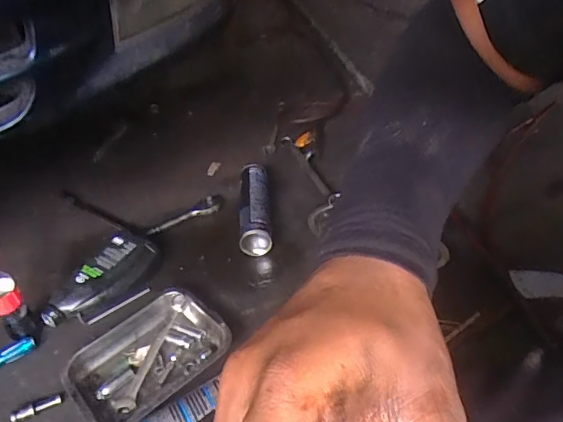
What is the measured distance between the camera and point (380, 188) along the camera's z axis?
0.264 m

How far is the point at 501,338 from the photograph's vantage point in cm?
83.7

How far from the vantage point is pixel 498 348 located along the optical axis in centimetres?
83.4

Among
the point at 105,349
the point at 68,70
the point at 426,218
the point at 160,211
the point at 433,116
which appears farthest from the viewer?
the point at 160,211

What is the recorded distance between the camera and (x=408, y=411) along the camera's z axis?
0.182 m

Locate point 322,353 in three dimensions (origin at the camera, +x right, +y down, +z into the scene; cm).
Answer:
(1.5, 5.1, 17.6)

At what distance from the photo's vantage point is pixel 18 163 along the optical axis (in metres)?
1.118

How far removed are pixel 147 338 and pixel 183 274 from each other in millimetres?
146

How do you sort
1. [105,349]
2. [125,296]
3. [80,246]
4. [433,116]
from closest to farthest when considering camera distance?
[433,116]
[105,349]
[125,296]
[80,246]

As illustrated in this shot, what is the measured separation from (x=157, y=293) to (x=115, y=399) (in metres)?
0.202

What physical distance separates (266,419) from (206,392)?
0.587m

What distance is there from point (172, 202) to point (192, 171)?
16.8cm

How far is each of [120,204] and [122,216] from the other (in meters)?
0.033

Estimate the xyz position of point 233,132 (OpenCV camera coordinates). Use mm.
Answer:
(-130, -215, 1315)

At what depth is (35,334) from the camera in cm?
86.4

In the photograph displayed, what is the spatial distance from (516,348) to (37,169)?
1081 millimetres

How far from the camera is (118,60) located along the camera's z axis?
0.672 metres

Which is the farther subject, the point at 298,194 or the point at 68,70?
the point at 298,194

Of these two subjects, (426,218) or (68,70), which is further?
(68,70)

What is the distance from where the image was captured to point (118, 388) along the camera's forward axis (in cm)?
77.0

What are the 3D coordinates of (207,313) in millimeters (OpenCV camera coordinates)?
(-131, 180, 843)

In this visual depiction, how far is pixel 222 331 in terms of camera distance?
0.800 m

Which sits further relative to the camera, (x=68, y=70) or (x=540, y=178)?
(x=540, y=178)
